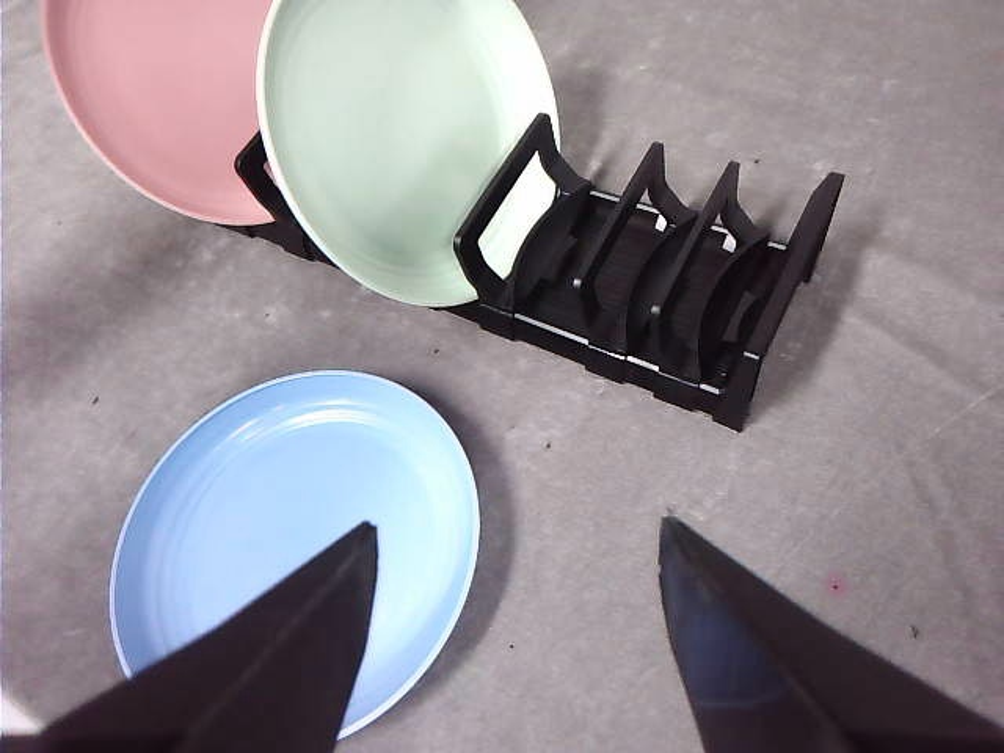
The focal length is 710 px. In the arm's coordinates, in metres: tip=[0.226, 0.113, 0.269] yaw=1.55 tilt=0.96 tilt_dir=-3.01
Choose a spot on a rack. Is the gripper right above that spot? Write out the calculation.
Rack: at (628, 283)
Spot straight below the gripper: (623, 726)
Offset right in the image ≈ 0.022 m
Offset up in the image ≈ 0.229 m
Image right, in the arm's axes = (cos(yaw), sin(yaw)) = (cos(1.55), sin(1.55)) = (0.021, 1.000)
Image up, in the arm's axes = (-sin(yaw), cos(yaw)) = (-1.000, 0.021)
Move = offset right × image right + offset up × image up = 0.022 × (0.021, 1.000) + 0.229 × (-1.000, 0.021) = (-0.229, 0.027) m
New position = tip + move = (0.226, 0.113) + (-0.229, 0.027) = (-0.003, 0.140) m
Length of the move = √((-0.229)² + 0.027²) = 0.231 m
Lined up (within 0.02 m)? 0.231 ≥ 0.02, so no
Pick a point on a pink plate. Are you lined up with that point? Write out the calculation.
Pink plate: at (143, 94)
Spot straight below the gripper: (623, 726)
Offset right in the image ≈ -0.262 m
Offset up in the image ≈ 0.342 m
Image right, in the arm's axes = (cos(yaw), sin(yaw)) = (cos(1.55), sin(1.55)) = (0.021, 1.000)
Image up, in the arm's axes = (-sin(yaw), cos(yaw)) = (-1.000, 0.021)
Move = offset right × image right + offset up × image up = -0.262 × (0.021, 1.000) + 0.342 × (-1.000, 0.021) = (-0.348, -0.255) m
New position = tip + move = (0.226, 0.113) + (-0.348, -0.255) = (-0.122, -0.142) m
Length of the move = √((-0.348)² + (-0.255)²) = 0.431 m
Lined up (within 0.02 m)? 0.431 ≥ 0.02, so no
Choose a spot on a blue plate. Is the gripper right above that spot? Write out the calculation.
Blue plate: at (300, 520)
Spot straight below the gripper: (623, 726)
Offset right in the image ≈ -0.170 m
Offset up in the image ≈ 0.103 m
Image right, in the arm's axes = (cos(yaw), sin(yaw)) = (cos(1.55), sin(1.55)) = (0.021, 1.000)
Image up, in the arm's axes = (-sin(yaw), cos(yaw)) = (-1.000, 0.021)
Move = offset right × image right + offset up × image up = -0.170 × (0.021, 1.000) + 0.103 × (-1.000, 0.021) = (-0.107, -0.168) m
New position = tip + move = (0.226, 0.113) + (-0.107, -0.168) = (0.119, -0.055) m
Length of the move = √((-0.107)² + (-0.168)²) = 0.199 m
Lined up (within 0.02 m)? 0.199 ≥ 0.02, so no
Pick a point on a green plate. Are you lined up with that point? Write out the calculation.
Green plate: at (400, 141)
Spot straight below the gripper: (623, 726)
Offset right in the image ≈ -0.098 m
Offset up in the image ≈ 0.289 m
Image right, in the arm's axes = (cos(yaw), sin(yaw)) = (cos(1.55), sin(1.55)) = (0.021, 1.000)
Image up, in the arm's axes = (-sin(yaw), cos(yaw)) = (-1.000, 0.021)
Move = offset right × image right + offset up × image up = -0.098 × (0.021, 1.000) + 0.289 × (-1.000, 0.021) = (-0.291, -0.092) m
New position = tip + move = (0.226, 0.113) + (-0.291, -0.092) = (-0.065, 0.021) m
Length of the move = √((-0.291)² + (-0.092)²) = 0.305 m
Lined up (within 0.02 m)? 0.305 ≥ 0.02, so no
